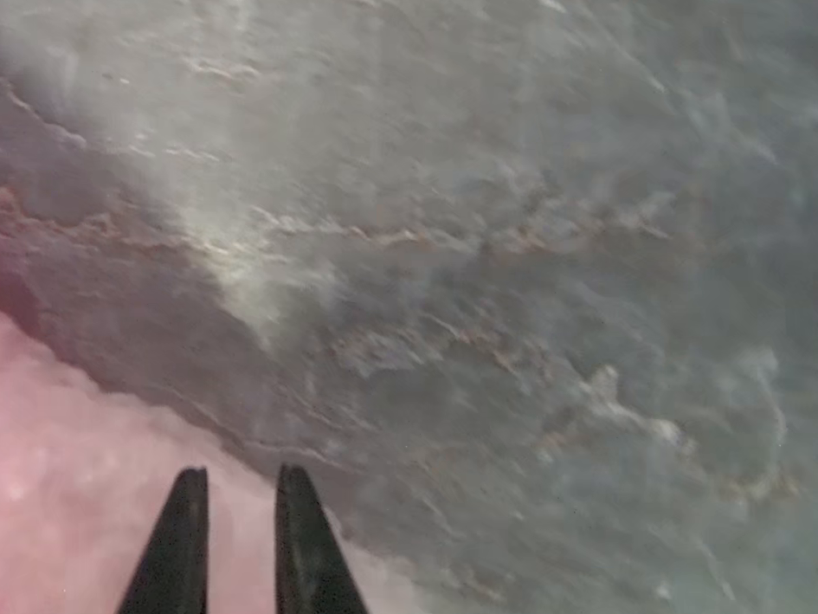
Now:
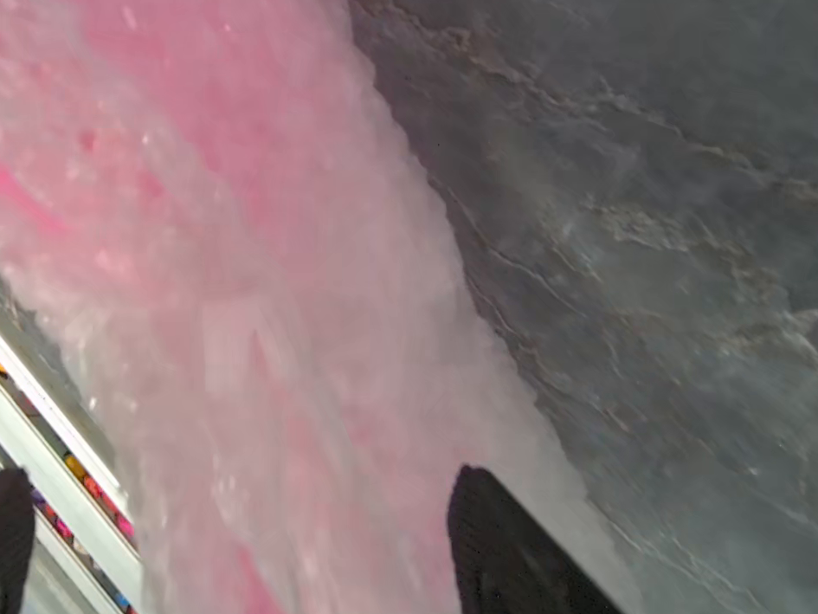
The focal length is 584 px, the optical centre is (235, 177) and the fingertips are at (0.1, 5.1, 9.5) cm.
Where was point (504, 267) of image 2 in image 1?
[271, 455]
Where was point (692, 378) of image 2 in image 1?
[532, 504]
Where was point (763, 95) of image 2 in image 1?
[416, 158]
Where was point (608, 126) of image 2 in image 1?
[289, 254]
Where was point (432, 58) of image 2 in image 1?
[86, 256]
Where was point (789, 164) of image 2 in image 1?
[484, 218]
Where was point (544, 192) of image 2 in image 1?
[265, 353]
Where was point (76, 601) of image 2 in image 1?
out of view
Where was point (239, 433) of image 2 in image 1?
out of view
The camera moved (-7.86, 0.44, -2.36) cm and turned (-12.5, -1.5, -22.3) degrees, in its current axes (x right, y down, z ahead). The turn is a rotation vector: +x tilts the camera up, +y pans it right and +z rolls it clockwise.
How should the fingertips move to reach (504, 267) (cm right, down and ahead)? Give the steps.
Same point in image 1: (271, 455)
Lens distortion: small
Corrected for the turn = (271, 455) rotated by (12.5, 1.5, 22.3) degrees = (206, 310)
Parallax in x = 206 − 504 = -298 px
Pixels from centre = 206 − 235 = -29 px
Depth = (focal length × move right − pixels from centre × move ahead) / parallax = (584 × (-7.86) − (-29) × (-2.36)) / (-298) = (-4590.24 − 68.44) / (-298) = -4658.68 / (-298) = 15.6 cm
Right of the camera = (x − centre x) × depth / focal length = (504 − 235) × 15.6 / 584 = 7.2 cm
Down from the camera = (y − centre y) × depth / focal length = (267 − 177) × 15.6 / 584 = 2.4 cm
Offset = (right, down, depth) − fingertips = (7.2, 2.4, 15.6) − (0.1, 5.1, 9.5) = (7.1, -2.7, 6.1) cm
Would the fingertips close on that exact spot? no
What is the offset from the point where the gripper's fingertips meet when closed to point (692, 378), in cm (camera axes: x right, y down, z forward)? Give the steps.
Same point in image 1: (532, 504)
Lens distortion: small
Corrected for the turn = (532, 504) rotated by (12.5, 1.5, 22.3) degrees = (408, 437)
Parallax in x = 408 − 692 = -284 px
Pixels from centre = 408 − 235 = 173 px
Depth = (focal length × move right − pixels from centre × move ahead) / parallax = (584 × (-7.86) − 173 × (-2.36)) / (-284) = (-4590.24 − (-408.28)) / (-284) = -4181.96 / (-284) = 14.7 cm
Right of the camera ≈ 11.5 cm
Down from the camera ≈ 4.8 cm
Offset = (right, down, depth) − fingertips = (11.5, 4.8, 14.7) − (0.1, 5.1, 9.5) = (11.4, -0.3, 5.2) cm
Would the fingertips close on that exact spot? no
